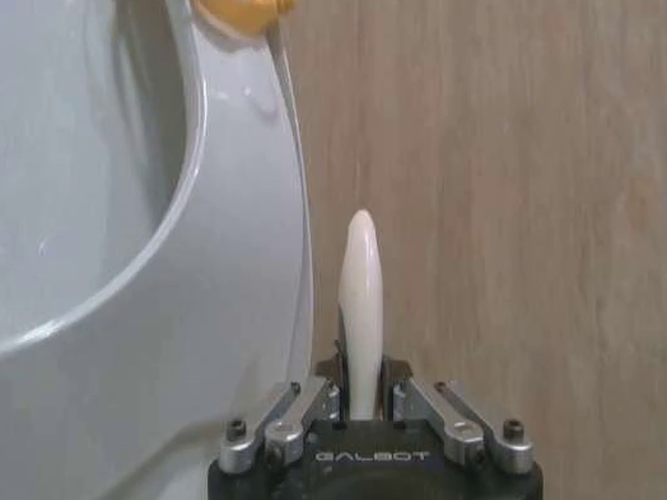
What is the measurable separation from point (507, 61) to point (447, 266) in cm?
18.2

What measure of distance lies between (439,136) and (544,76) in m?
0.117

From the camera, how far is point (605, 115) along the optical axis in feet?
1.300

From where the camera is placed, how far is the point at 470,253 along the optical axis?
1.477 ft

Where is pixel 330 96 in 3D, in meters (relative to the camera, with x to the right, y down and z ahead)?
(-0.006, -0.155, 0.554)

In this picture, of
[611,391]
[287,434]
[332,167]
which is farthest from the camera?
[332,167]

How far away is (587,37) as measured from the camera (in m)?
0.410

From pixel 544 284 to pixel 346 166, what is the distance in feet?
0.835

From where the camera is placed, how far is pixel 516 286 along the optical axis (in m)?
0.425

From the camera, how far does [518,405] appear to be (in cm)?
41.5

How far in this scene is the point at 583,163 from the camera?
0.403m

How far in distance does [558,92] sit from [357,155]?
23.3 centimetres

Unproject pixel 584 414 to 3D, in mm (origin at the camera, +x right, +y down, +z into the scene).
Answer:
(238, 117, 386)

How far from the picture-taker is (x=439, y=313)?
1.514 ft

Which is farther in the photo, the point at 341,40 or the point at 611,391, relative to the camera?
the point at 341,40

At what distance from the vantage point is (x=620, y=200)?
38.5 centimetres

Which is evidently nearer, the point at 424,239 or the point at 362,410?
the point at 362,410
